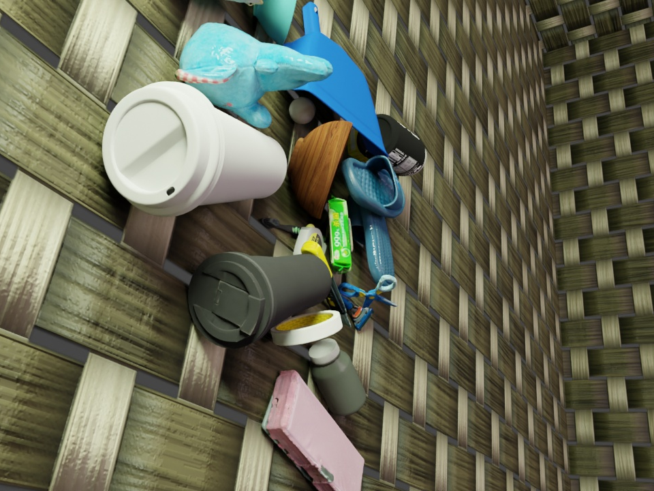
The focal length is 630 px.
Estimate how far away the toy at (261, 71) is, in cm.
74.3
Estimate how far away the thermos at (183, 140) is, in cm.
69.0
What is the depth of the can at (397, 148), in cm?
112.0
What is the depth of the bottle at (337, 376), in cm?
90.4
